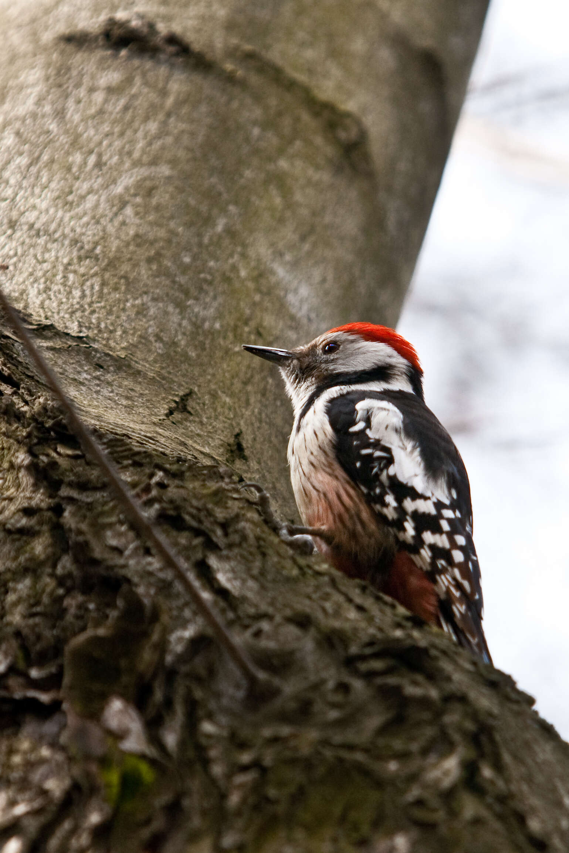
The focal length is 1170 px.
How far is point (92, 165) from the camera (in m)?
0.484
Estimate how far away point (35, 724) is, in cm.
33.0
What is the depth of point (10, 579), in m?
0.358
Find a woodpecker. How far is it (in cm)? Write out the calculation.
Position in the image: (381, 476)
Endpoints: (320, 335), (484, 660)
Span in pixels = √((484 − 320)² + (660 − 335)²) = 364 px
Physical span ≈ 16.5 cm
Distance = focal length × physical span / span in pixels = 1170 × 16.5 / 364 = 53.0 cm
